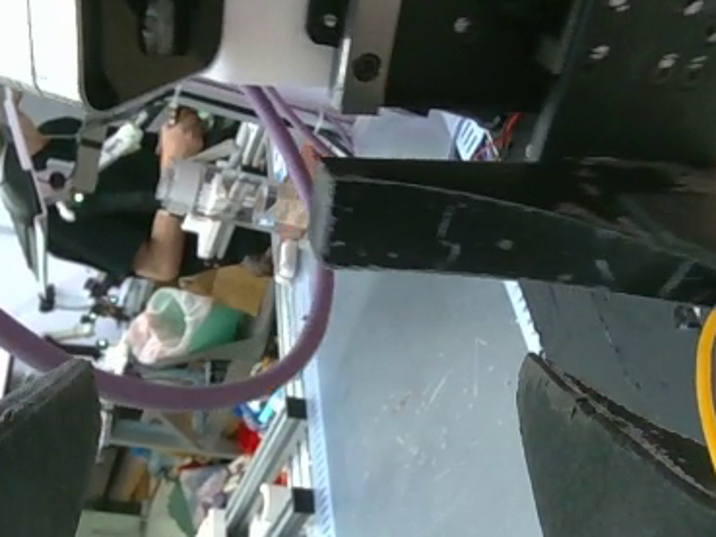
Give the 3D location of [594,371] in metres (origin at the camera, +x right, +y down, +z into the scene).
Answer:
(0.134, 0.058, 0.435)

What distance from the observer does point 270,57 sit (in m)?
0.15

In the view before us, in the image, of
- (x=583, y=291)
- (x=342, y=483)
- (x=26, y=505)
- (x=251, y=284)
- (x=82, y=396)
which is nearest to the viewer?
(x=26, y=505)

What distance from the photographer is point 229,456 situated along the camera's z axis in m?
3.96

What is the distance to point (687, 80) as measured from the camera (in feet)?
0.53

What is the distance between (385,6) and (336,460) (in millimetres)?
683

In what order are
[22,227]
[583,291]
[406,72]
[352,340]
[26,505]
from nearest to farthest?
1. [26,505]
2. [406,72]
3. [583,291]
4. [352,340]
5. [22,227]

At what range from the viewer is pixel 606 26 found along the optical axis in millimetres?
151

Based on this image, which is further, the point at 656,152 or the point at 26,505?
the point at 656,152

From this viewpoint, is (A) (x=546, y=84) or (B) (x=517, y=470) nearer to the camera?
(A) (x=546, y=84)

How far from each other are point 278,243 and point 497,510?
2.108ft

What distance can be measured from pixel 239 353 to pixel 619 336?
2.50 metres

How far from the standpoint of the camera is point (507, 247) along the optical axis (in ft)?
0.47

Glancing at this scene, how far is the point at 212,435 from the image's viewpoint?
397.4 cm

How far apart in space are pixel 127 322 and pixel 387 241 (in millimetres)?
3276

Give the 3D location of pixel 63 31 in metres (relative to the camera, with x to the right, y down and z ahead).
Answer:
(-0.044, -0.036, 0.112)

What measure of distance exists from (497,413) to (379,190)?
411mm

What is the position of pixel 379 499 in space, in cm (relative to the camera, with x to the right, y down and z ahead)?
(1.8, 20.2, 66.6)

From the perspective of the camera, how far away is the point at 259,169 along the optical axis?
140.5 cm

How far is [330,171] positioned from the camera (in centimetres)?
13.9

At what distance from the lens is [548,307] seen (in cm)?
48.8

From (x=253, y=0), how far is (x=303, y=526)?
0.75 meters
